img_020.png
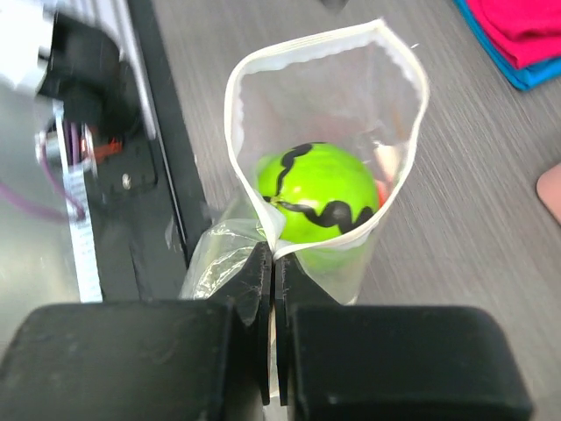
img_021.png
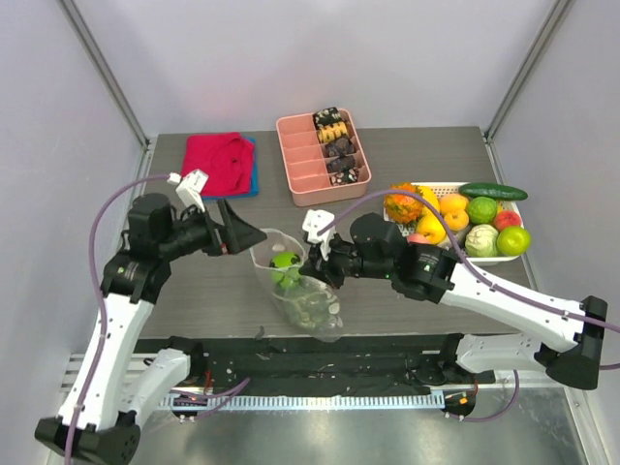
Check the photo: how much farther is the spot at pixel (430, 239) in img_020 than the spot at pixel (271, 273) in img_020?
29.3 cm.
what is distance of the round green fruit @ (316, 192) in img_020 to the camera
18.7 cm.
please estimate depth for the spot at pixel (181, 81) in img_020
47.0 cm.
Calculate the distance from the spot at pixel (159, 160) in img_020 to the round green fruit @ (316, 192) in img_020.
30.8 cm.
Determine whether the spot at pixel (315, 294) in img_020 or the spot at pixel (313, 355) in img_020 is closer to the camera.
The spot at pixel (313, 355) in img_020.
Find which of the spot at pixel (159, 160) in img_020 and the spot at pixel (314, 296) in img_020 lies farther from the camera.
The spot at pixel (159, 160) in img_020.
